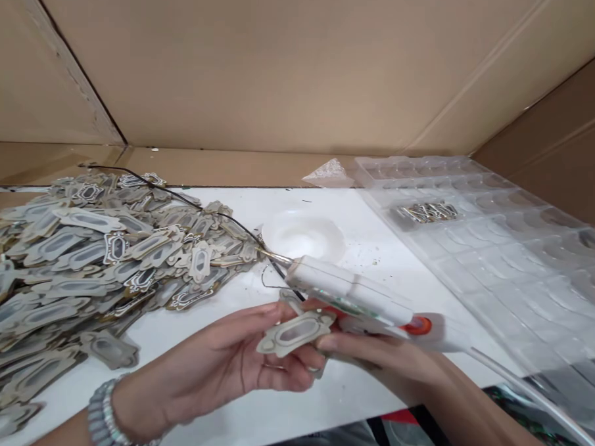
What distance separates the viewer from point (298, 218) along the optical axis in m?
0.36

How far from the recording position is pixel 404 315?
124 millimetres

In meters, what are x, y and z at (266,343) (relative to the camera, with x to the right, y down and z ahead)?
(-0.022, 0.109, 0.141)

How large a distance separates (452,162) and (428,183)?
174 millimetres

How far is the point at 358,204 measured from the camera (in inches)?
16.88

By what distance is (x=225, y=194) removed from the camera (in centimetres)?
37.5

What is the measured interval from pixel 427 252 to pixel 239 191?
0.36m

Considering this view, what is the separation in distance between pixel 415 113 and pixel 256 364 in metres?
0.66

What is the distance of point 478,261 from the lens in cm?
33.8

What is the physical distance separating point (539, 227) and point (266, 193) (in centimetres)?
52.7

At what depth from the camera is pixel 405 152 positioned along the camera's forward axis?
0.60 m

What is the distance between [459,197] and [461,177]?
0.06 metres

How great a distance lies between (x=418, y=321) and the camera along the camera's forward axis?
0.14 meters

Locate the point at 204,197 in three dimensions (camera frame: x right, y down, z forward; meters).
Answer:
(-0.169, -0.062, 0.358)

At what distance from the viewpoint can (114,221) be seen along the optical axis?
208mm

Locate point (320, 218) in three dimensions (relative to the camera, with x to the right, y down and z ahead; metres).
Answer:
(0.038, -0.011, 0.366)

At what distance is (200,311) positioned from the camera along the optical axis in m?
0.23

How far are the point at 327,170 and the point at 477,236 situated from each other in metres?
0.32
